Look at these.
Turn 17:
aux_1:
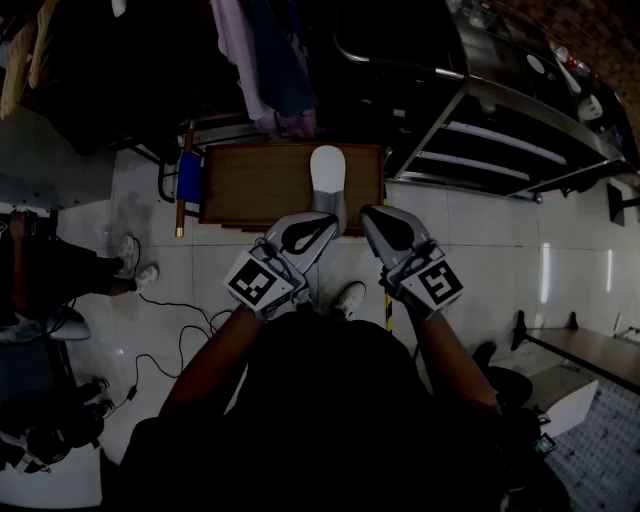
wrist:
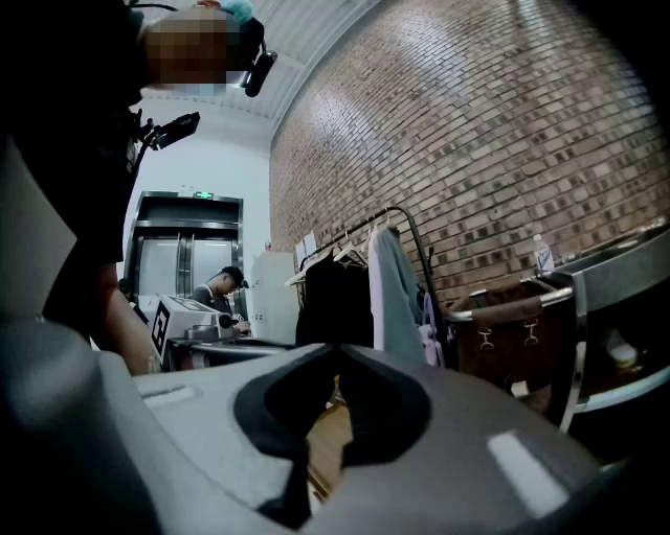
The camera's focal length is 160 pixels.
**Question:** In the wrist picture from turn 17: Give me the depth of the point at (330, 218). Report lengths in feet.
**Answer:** 4.6

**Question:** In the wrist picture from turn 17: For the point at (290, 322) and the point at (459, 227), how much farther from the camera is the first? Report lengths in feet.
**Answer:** 3.8

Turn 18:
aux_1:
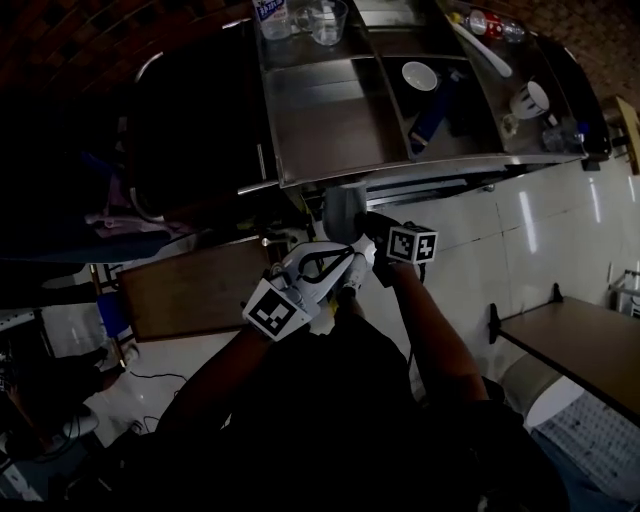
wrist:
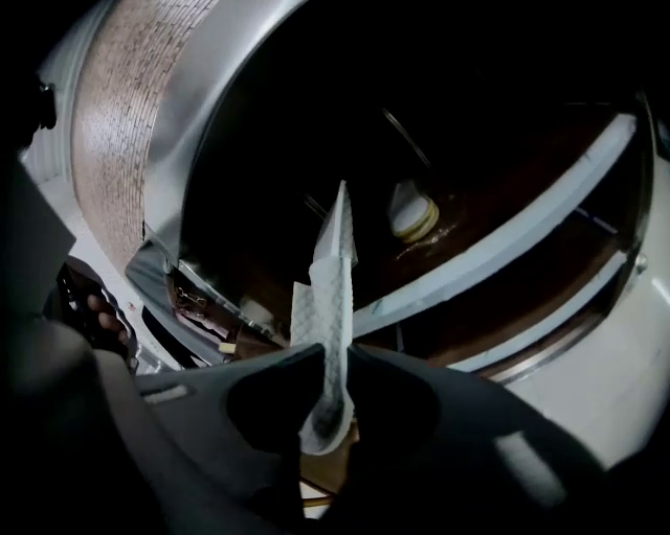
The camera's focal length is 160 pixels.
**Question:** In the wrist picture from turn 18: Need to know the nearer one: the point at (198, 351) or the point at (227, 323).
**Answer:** point at (227, 323)

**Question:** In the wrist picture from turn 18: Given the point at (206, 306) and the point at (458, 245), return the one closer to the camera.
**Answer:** point at (458, 245)

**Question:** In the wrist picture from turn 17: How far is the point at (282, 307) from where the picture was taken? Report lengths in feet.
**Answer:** 5.9

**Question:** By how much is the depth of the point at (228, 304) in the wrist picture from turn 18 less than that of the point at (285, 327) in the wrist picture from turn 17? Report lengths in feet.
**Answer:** 5.1

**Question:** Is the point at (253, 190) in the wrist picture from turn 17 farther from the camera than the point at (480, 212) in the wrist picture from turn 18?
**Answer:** Yes.

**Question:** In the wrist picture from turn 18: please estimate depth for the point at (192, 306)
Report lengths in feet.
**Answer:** 0.9

